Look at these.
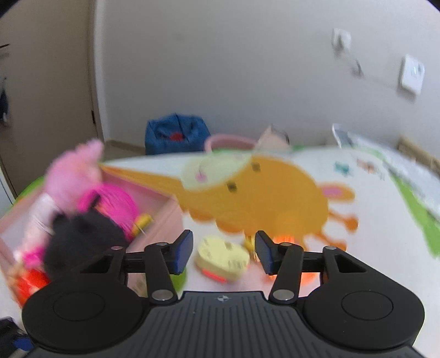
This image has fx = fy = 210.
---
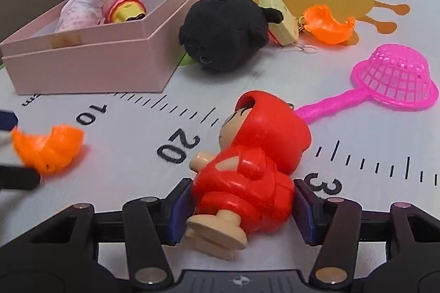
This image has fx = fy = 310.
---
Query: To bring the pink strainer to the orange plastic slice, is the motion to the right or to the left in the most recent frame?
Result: left
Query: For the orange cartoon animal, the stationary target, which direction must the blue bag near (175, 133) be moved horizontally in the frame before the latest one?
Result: right
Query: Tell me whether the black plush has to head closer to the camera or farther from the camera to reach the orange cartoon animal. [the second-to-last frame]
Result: farther
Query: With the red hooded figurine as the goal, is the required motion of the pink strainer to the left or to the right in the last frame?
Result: left
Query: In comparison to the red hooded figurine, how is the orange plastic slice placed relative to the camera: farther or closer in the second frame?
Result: farther
